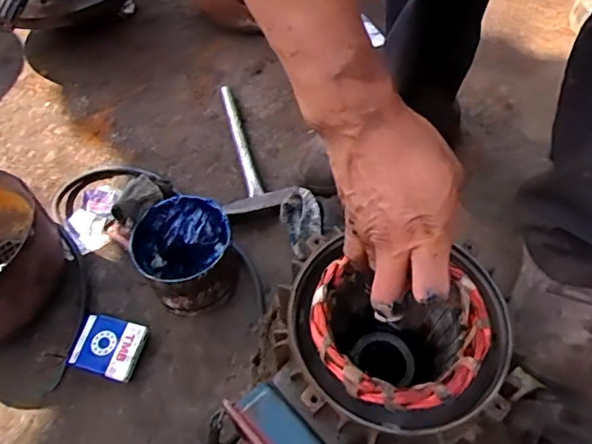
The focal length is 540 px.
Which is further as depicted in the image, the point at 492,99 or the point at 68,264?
the point at 492,99

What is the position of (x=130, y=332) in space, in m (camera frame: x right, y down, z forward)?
(-0.204, 0.135, 0.673)

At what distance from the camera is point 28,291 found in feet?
2.173

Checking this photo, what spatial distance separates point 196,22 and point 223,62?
0.114 meters

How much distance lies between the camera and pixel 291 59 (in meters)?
0.340

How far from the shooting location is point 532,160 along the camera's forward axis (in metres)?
0.837

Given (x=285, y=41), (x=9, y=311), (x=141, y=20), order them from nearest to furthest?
(x=285, y=41)
(x=9, y=311)
(x=141, y=20)

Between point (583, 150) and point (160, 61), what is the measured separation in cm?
73.2

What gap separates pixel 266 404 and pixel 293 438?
32mm

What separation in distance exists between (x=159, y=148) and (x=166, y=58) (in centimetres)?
21.6

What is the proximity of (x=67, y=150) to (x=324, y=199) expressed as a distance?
451 mm

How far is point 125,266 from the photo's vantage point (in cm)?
76.3

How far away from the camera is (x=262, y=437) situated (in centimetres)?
41.3

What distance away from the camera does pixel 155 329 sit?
2.281 feet

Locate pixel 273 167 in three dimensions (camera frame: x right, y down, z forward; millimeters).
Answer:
(-35, -86, 835)

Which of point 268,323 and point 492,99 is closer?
point 268,323

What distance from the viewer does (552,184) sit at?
59.5 centimetres

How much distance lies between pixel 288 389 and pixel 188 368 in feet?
0.921

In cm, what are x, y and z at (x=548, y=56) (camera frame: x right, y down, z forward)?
(45.0, -29.6, 93.8)

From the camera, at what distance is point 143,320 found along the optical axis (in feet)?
2.285

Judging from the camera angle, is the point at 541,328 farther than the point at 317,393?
Yes

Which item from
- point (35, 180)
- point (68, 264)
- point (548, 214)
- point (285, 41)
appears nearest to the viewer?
point (285, 41)

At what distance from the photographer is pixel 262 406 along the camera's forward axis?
0.424 metres
